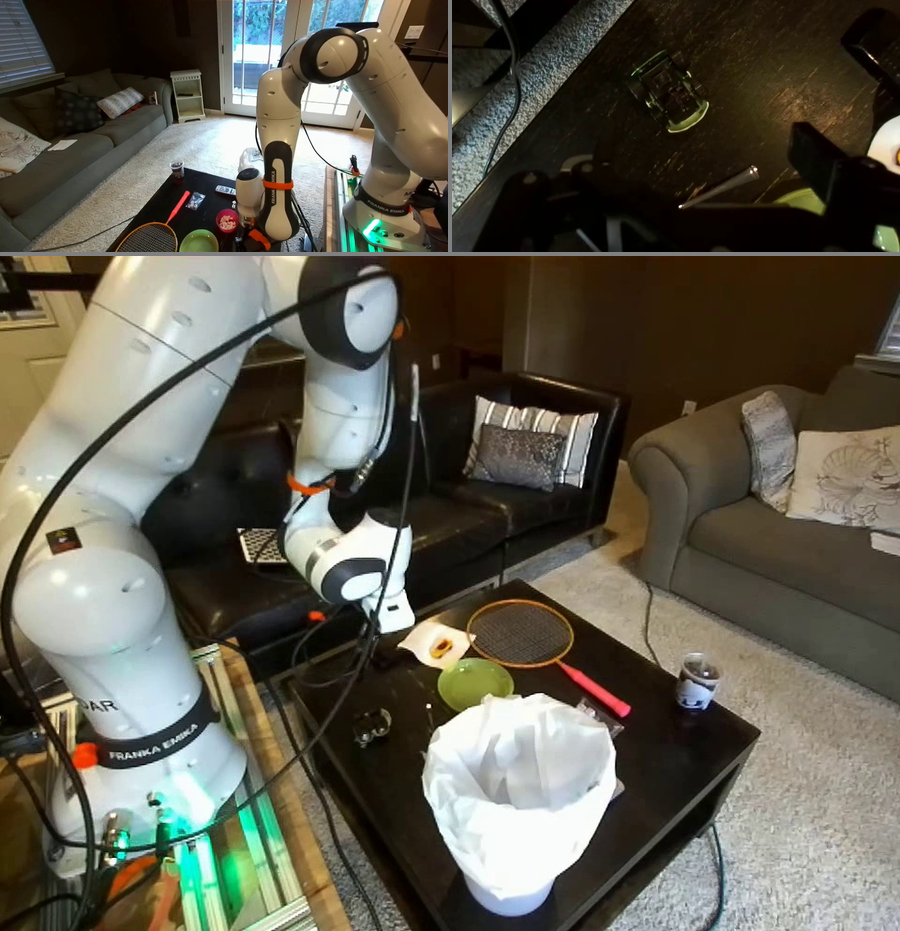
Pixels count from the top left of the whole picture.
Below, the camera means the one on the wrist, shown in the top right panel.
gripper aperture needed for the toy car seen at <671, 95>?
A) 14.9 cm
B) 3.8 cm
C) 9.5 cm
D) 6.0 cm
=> D
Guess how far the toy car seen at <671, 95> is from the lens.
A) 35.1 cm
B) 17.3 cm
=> A
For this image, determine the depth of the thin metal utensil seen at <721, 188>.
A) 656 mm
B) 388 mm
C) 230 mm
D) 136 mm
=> B
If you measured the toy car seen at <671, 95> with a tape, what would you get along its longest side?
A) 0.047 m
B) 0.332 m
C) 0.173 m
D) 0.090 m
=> D
